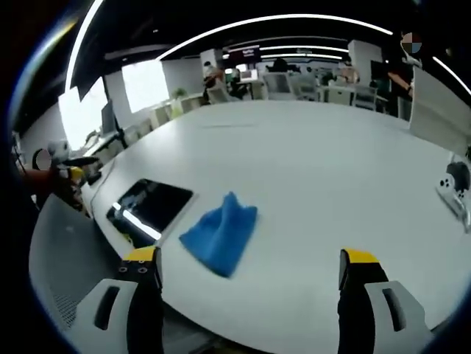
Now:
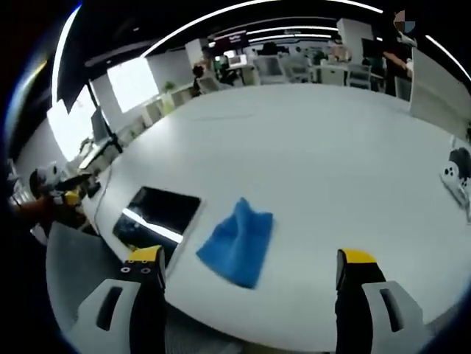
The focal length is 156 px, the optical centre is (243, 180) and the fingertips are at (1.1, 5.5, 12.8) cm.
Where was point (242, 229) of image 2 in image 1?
[225, 219]
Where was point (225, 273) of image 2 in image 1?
[204, 259]
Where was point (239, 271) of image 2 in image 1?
[218, 259]
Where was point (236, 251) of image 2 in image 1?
[217, 240]
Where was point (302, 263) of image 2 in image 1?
[284, 259]
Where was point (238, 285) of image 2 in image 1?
[215, 273]
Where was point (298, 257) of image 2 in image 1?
[279, 252]
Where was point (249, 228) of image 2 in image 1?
[233, 220]
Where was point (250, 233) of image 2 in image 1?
[234, 224]
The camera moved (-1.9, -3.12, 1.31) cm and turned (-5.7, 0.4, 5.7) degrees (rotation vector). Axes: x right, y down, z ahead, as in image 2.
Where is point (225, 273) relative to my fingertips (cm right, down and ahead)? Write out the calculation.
Same point in image 1: (204, 259)
Lens distortion: too large to triangulate
Depth by eye ≈ 17.1 cm
Right of the camera ≈ -2.2 cm
Down from the camera ≈ 11.7 cm
From the fingertips = (right, down, depth) - fingertips = (-2.2, 11.7, 17.1) - (1.1, 5.5, 12.8) = (-3.3, 6.2, 4.3) cm
Is that point where the fingertips would close? no
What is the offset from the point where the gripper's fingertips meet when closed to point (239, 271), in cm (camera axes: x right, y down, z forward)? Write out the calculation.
Same point in image 1: (218, 259)
Lens distortion: too large to triangulate
Depth by eye ≈ 16.6 cm
Right of the camera ≈ -0.5 cm
Down from the camera ≈ 10.9 cm
From the fingertips = (right, down, depth) - fingertips = (-0.5, 10.9, 16.6) - (1.1, 5.5, 12.8) = (-1.6, 5.4, 3.8) cm
Is that point where the fingertips would close? no
